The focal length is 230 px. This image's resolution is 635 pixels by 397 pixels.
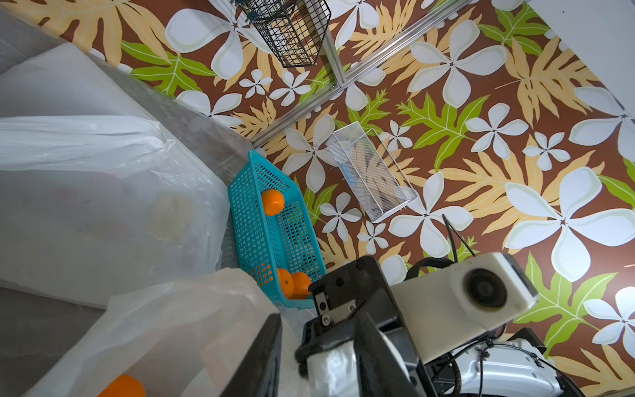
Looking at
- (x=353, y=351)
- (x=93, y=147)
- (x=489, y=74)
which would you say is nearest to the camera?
(x=353, y=351)

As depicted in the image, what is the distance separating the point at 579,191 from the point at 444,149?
325mm

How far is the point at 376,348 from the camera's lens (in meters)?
0.074

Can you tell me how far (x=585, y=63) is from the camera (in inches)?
23.99

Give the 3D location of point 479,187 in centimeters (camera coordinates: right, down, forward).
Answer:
(45.8, -3.0, 66.4)

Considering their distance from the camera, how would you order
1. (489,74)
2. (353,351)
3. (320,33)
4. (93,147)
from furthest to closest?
(489,74), (320,33), (93,147), (353,351)

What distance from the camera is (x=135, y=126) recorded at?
0.217m

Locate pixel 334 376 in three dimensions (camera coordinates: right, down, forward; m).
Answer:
(0.007, 0.070, 0.100)

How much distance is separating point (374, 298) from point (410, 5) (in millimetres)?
814

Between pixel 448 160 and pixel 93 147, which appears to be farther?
pixel 448 160

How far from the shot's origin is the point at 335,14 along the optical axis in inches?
22.99

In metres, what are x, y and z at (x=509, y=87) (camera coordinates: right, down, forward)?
(0.548, -0.297, 0.664)

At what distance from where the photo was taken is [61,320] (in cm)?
23.3

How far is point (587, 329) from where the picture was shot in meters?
0.566

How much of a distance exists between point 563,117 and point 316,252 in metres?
0.736

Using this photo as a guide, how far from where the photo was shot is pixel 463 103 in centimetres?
70.0

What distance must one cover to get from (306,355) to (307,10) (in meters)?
0.620

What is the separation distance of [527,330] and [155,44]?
2.645 ft

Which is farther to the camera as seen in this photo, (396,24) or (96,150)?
(396,24)

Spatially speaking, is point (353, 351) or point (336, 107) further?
point (336, 107)

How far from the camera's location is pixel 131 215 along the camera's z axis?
339 mm

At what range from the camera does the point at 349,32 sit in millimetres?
653

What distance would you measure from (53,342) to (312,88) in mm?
788
